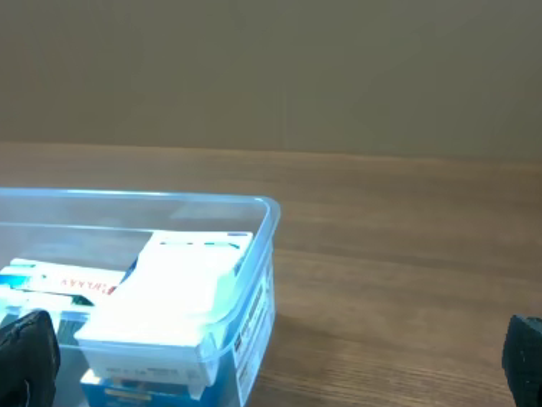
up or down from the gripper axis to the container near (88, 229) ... down
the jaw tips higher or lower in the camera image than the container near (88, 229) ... lower
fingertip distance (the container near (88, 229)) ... 351 mm
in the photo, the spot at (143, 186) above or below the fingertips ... above
